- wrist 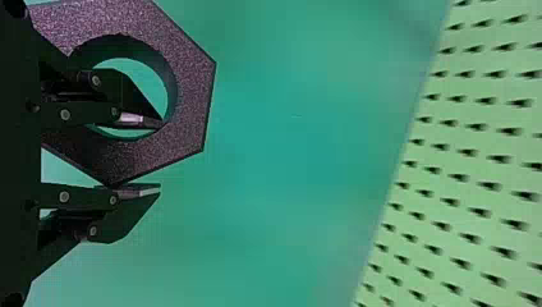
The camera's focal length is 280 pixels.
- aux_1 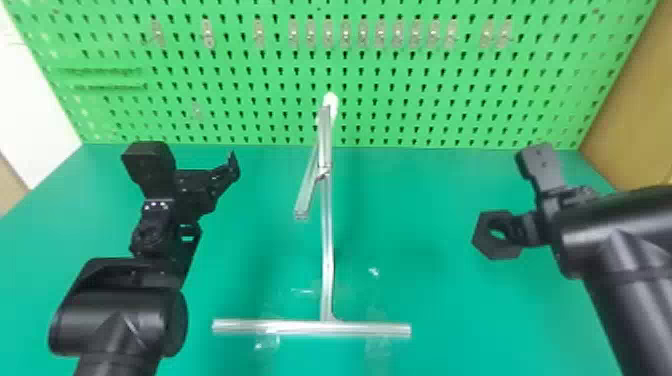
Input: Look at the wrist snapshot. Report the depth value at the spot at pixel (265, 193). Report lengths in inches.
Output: 22.8
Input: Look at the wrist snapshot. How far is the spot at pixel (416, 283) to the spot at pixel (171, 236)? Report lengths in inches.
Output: 20.0
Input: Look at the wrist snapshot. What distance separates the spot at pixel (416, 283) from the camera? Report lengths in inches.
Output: 22.0
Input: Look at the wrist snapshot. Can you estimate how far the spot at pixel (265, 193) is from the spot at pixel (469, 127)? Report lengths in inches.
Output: 16.5
